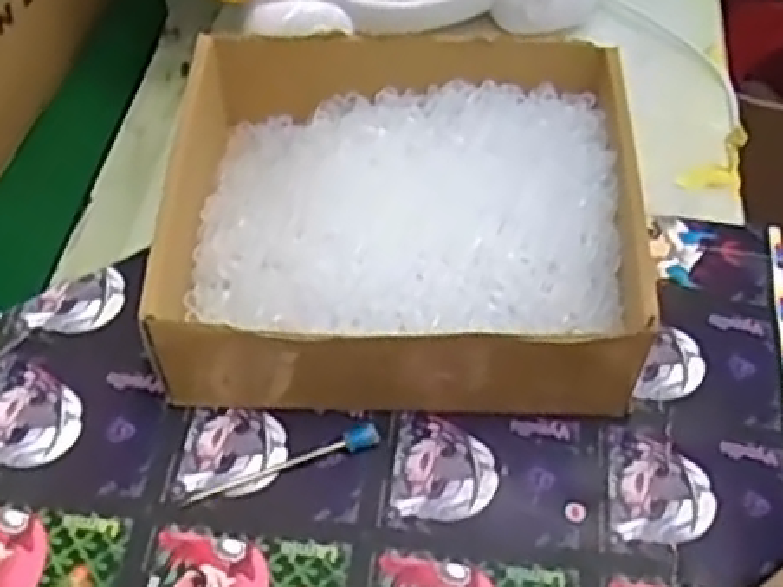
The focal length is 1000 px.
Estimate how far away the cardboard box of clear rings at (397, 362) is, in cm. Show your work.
Opposite edges: (145, 272), (656, 269)
Physical size parallel to the image plane ≈ 24.1 cm
Size in pixels = √((656 - 145)² + (272 - 269)²) = 511 px
Distance = focal length × physical size / size in pixels = 1000 × 24.1 / 511 = 47.2 cm
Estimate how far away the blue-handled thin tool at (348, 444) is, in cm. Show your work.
Opposite edges: (179, 500), (379, 432)
Physical size parallel to the image plane ≈ 9.0 cm
Size in pixels = √((379 - 179)² + (500 - 432)²) = 211 px
Distance = focal length × physical size / size in pixels = 1000 × 9.0 / 211 = 42.7 cm
